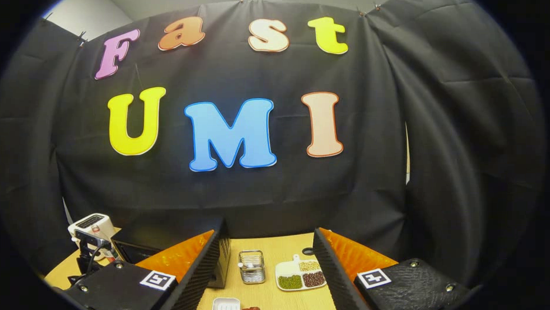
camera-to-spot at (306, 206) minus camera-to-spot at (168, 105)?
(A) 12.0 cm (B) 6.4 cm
(A) 12.0 cm
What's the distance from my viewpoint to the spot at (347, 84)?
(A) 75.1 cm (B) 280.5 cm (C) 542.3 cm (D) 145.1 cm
(A) 75.1 cm
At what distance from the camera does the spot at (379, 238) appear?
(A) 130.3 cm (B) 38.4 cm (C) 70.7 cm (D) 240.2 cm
(C) 70.7 cm
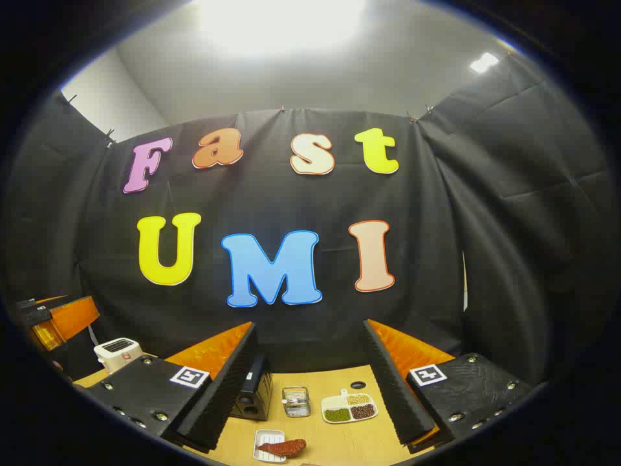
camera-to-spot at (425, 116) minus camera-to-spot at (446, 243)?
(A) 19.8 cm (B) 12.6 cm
(B) 12.6 cm
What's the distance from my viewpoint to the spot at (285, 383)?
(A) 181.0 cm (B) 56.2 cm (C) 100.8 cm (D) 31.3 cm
(B) 56.2 cm
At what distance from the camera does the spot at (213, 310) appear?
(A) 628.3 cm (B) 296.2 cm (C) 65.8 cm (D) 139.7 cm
(C) 65.8 cm
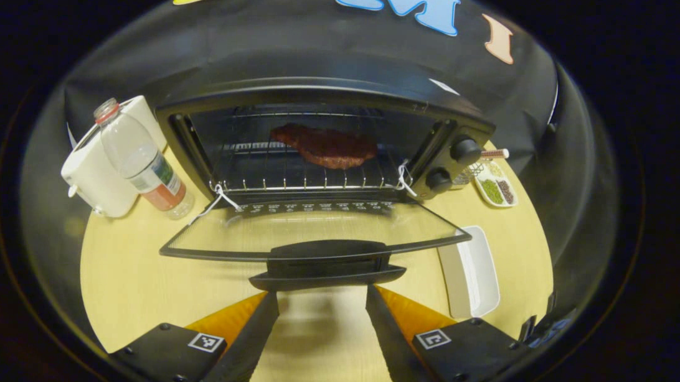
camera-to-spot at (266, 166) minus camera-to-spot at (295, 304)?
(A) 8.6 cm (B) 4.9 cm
(B) 4.9 cm
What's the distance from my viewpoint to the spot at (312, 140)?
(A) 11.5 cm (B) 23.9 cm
(B) 23.9 cm
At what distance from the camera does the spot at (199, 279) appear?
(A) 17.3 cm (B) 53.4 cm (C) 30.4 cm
(A) 17.3 cm
